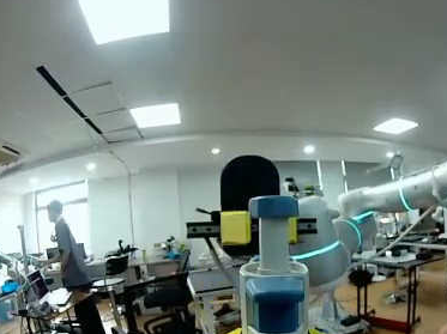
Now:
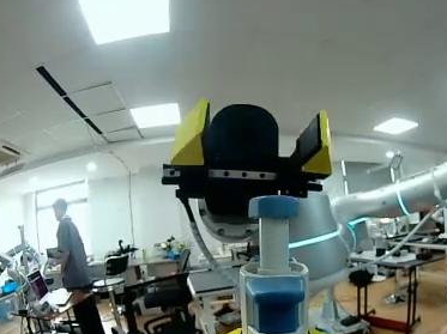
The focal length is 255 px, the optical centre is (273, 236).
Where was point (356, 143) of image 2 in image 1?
[356, 143]
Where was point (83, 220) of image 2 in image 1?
[83, 220]
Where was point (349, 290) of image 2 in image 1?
[349, 290]
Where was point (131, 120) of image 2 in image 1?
[131, 120]
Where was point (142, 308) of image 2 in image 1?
[141, 308]
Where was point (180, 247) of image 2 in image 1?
[180, 247]
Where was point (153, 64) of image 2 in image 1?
[153, 64]
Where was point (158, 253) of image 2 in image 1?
[158, 253]
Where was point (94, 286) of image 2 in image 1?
[94, 286]
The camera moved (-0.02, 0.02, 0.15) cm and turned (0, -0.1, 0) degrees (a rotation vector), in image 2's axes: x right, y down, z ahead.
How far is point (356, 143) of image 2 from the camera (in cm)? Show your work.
In image 1: (356, 143)
Lens distortion: too large to triangulate
Depth by eye ≈ 457.0 cm
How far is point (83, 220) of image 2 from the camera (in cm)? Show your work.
In image 1: (83, 220)
Lens distortion: too large to triangulate
Depth by eye ≈ 428.7 cm
